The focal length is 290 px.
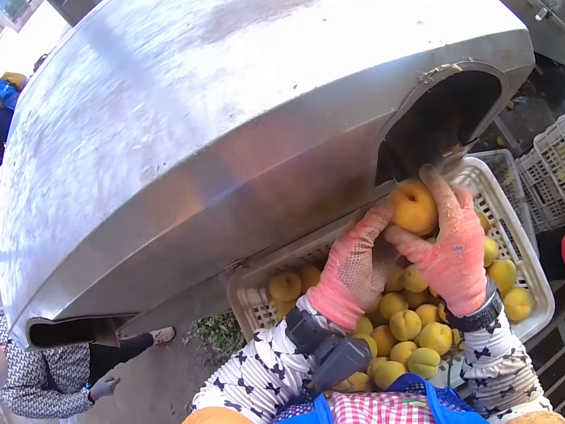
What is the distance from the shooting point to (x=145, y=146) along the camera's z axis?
224 mm

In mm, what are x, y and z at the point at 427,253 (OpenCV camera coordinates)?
(147, 42, 262)

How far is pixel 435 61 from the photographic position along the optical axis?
189 mm

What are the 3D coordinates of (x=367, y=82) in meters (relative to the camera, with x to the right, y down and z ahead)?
(0.061, -0.102, 0.198)

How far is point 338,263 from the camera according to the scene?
28.1 centimetres

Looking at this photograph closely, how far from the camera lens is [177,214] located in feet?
0.750

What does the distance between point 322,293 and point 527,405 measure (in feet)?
0.949

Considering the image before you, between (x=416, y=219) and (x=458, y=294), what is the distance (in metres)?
0.094

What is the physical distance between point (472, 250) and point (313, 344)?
0.630 ft

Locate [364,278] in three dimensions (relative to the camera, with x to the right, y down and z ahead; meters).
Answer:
(0.083, 0.068, 0.278)

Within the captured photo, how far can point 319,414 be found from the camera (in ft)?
0.722

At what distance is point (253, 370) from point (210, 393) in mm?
65

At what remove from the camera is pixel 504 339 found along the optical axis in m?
0.224

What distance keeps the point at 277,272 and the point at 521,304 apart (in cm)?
48.9

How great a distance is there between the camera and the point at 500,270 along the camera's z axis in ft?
1.340

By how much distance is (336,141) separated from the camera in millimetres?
221

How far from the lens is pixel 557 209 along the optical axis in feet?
2.297

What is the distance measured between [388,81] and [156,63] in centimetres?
22.5
